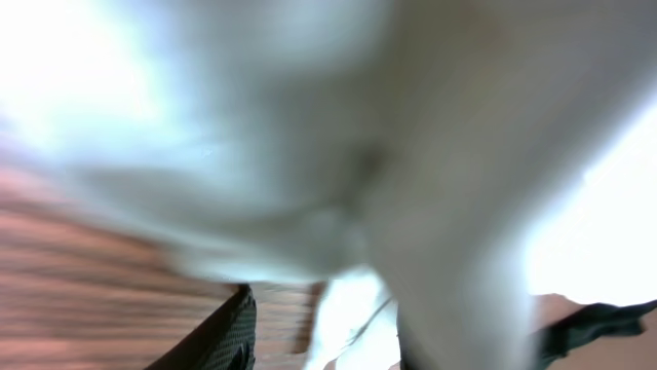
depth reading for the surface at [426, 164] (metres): 0.091
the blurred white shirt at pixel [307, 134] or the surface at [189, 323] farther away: surface at [189, 323]
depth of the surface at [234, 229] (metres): 0.076
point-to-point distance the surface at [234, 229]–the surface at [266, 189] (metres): 0.013
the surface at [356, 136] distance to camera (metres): 0.073
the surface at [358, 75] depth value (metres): 0.063
